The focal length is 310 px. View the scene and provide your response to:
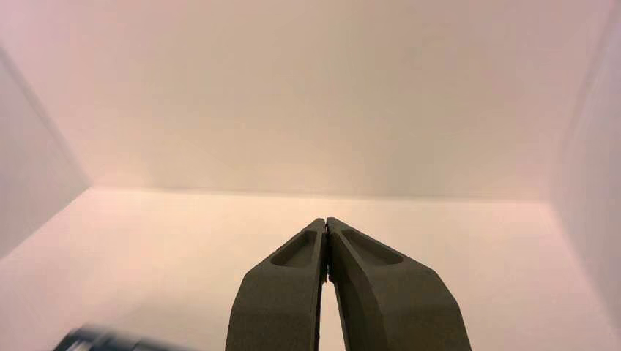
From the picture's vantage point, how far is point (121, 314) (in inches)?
19.59

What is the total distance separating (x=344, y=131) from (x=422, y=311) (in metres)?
0.506

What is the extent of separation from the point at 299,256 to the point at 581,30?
21.41 inches

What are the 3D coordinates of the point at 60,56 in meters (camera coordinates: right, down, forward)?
(-0.484, -0.228, 0.600)

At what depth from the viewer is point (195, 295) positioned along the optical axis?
507 mm

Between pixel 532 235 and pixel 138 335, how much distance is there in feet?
2.027

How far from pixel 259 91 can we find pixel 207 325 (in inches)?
15.33

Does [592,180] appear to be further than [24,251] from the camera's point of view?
No

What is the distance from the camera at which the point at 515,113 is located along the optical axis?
1.631 ft

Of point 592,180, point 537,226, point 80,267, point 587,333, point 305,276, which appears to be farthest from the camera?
point 80,267

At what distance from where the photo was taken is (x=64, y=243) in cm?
65.7

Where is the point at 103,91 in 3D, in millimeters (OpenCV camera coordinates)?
(-416, -166, 626)

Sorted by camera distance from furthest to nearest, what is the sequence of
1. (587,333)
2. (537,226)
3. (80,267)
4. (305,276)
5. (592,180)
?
(80,267)
(537,226)
(592,180)
(587,333)
(305,276)

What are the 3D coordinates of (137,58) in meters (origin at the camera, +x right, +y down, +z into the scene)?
(-0.313, -0.211, 0.564)

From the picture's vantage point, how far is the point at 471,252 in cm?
49.3

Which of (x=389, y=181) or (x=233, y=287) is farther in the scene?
(x=389, y=181)

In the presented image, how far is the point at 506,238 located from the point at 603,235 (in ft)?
0.389

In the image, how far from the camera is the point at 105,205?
2.442ft

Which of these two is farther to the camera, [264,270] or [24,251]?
[24,251]

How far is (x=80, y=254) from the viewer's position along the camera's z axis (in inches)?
24.54

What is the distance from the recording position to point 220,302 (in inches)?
19.18

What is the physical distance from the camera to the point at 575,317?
39.6cm

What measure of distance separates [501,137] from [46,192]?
98.9 centimetres
